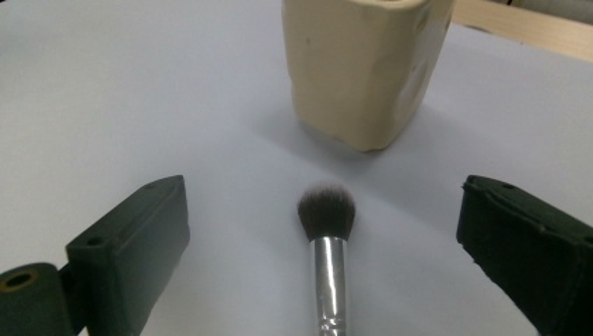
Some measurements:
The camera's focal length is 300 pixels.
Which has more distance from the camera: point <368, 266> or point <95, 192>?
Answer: point <95, 192>
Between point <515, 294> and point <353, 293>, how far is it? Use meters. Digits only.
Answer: 0.102
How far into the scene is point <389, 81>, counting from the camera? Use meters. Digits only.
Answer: 0.161
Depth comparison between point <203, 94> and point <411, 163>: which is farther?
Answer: point <203, 94>
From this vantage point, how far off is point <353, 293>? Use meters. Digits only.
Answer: 0.166
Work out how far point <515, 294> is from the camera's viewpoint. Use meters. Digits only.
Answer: 0.074
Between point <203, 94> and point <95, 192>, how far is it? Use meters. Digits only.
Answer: 0.117
